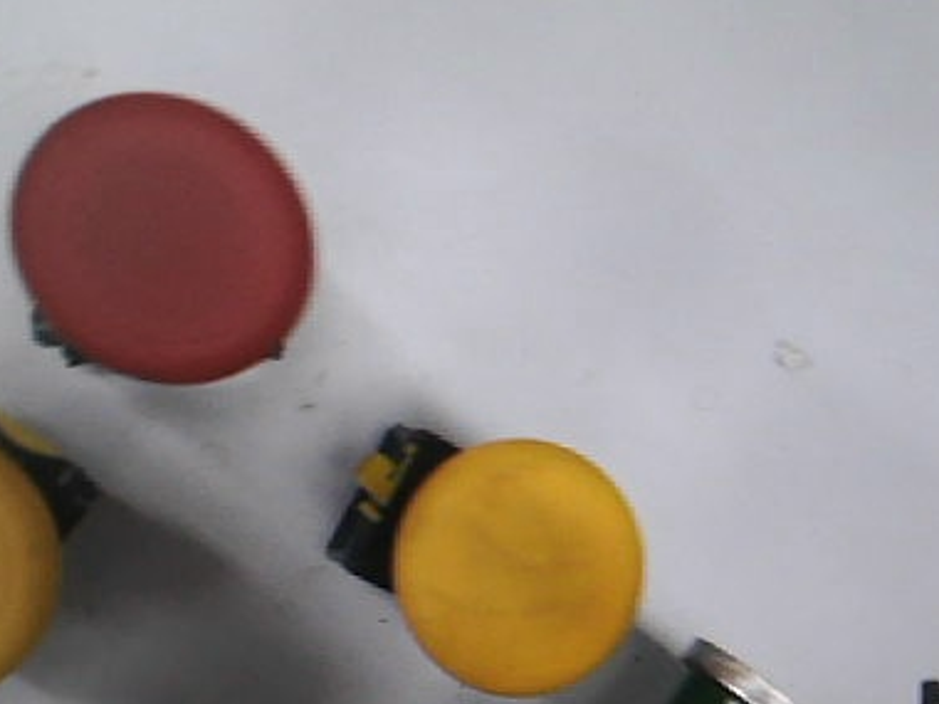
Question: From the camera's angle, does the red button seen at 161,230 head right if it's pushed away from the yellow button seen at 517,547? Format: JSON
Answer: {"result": "no"}

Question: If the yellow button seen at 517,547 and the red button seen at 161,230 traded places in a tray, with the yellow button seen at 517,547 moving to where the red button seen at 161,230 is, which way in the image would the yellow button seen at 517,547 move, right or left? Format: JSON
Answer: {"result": "left"}

